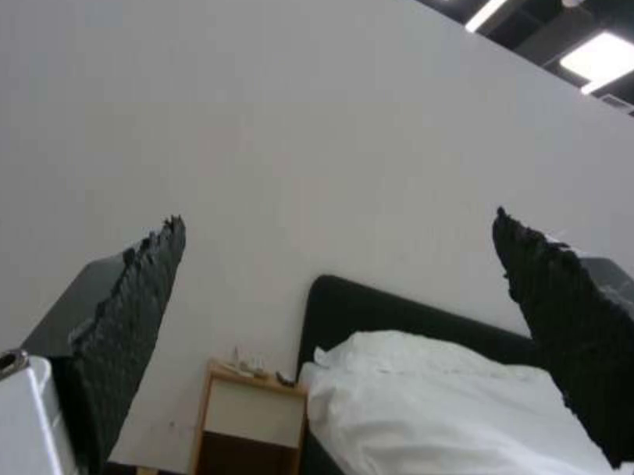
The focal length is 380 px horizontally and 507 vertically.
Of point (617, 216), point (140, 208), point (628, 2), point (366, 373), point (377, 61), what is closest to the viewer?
point (366, 373)

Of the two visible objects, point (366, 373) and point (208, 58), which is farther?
point (208, 58)

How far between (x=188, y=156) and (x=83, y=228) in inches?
18.83

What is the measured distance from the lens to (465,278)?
2.02 metres

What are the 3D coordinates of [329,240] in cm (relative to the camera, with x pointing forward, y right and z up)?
(182.9, 6.0, -1.1)

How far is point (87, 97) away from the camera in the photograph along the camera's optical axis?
156.4 cm

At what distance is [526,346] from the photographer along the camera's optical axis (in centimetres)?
204.7

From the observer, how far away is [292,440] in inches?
55.78

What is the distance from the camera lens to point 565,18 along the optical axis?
4.36 metres

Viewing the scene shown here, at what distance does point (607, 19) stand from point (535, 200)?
3.24 meters

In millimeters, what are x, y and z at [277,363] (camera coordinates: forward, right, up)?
(1726, -177, -430)

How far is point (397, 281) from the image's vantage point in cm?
191.3

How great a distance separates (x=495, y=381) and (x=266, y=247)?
1031 mm

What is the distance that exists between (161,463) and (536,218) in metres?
2.12

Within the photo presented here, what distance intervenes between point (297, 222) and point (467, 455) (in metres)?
1.22

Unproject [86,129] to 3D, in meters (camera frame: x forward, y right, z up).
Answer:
(1.558, -0.958, 0.336)

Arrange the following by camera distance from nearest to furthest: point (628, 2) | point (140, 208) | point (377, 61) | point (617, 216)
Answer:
point (140, 208) → point (377, 61) → point (617, 216) → point (628, 2)

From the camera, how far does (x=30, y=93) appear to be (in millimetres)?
1506

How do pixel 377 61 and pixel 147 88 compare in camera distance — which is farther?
pixel 377 61

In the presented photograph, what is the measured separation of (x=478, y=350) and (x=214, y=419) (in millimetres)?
1351

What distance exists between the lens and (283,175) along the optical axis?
5.854 ft

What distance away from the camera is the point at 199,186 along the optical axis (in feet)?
5.50
